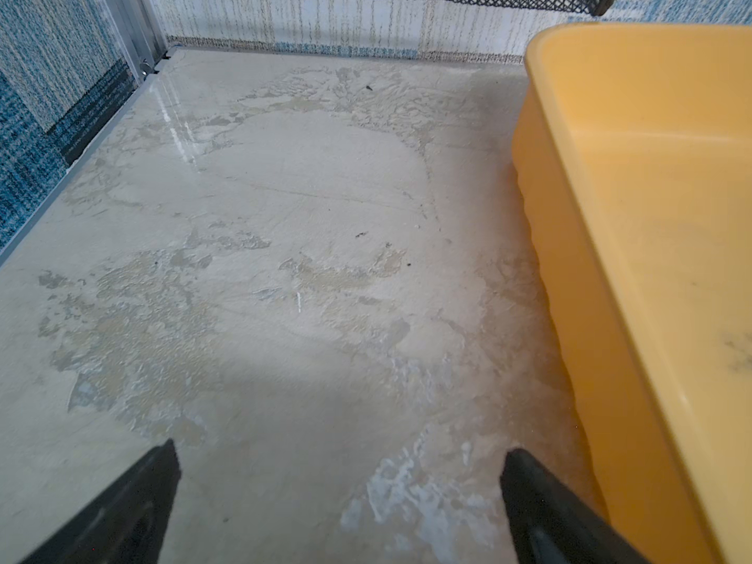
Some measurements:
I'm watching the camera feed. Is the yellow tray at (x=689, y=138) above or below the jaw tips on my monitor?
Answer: above
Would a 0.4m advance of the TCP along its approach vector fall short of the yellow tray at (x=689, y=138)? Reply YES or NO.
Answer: NO
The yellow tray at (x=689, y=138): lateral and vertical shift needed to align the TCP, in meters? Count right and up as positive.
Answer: [0.250, 0.052]
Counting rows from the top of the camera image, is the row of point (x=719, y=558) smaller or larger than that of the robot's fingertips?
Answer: larger
